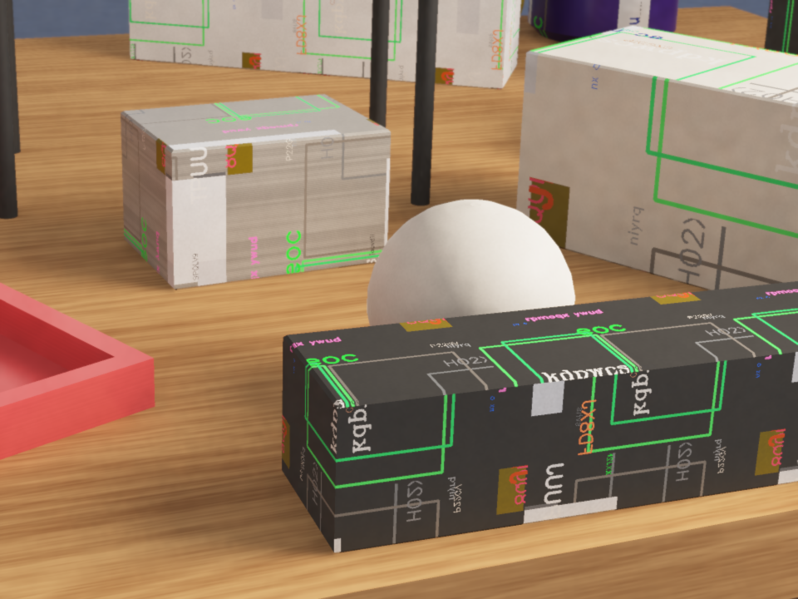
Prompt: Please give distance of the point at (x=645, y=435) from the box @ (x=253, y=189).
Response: 0.185 metres

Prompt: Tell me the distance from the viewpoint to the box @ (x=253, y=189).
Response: 0.514 metres

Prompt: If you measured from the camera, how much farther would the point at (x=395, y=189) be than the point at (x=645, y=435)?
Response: 0.248 metres

